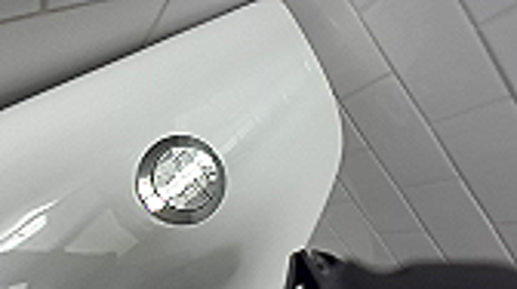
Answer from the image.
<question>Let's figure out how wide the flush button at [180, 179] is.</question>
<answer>roughly 5.5 cm</answer>
